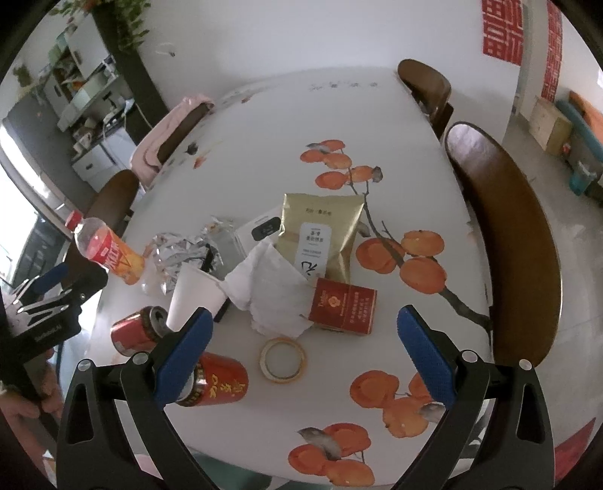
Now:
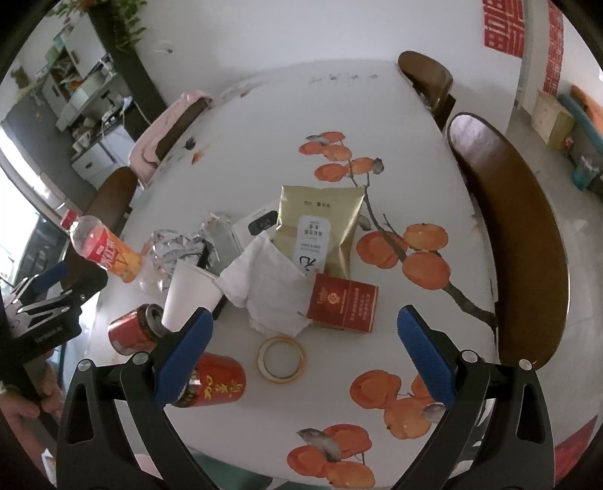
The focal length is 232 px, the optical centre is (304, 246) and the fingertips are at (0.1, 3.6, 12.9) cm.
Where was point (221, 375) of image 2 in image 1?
[222, 374]
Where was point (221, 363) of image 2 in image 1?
[221, 364]
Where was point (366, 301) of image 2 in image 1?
[366, 304]
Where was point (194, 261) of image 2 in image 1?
[198, 264]
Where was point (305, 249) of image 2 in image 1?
[307, 255]
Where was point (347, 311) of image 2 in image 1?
[347, 314]
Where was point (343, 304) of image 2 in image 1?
[344, 307]
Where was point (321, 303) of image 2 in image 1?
[322, 306]
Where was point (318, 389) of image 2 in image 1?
[318, 389]
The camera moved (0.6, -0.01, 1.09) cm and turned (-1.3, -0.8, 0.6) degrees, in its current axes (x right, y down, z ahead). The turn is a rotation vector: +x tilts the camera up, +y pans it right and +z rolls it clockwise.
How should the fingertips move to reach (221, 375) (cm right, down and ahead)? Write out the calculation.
In image 1: (222, 374)
Lens distortion: too large to triangulate
Depth ≈ 20.4 cm
Right of the camera ≈ -8.8 cm
Down from the camera ≈ 13.5 cm
From the fingertips = (right, down, depth) − fingertips = (-8.8, 13.5, 20.4) − (0.1, 3.6, 12.9) = (-8.9, 9.9, 7.5) cm
Would the fingertips close on that exact spot? no
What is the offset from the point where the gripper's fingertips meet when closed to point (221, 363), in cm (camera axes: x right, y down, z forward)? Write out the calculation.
In image 1: (221, 364)
Lens distortion: too large to triangulate
Depth ≈ 22.1 cm
Right of the camera ≈ -9.2 cm
Down from the camera ≈ 13.1 cm
From the fingertips = (right, down, depth) − fingertips = (-9.2, 13.1, 22.1) − (0.1, 3.6, 12.9) = (-9.3, 9.5, 9.2) cm
Would the fingertips close on that exact spot? no
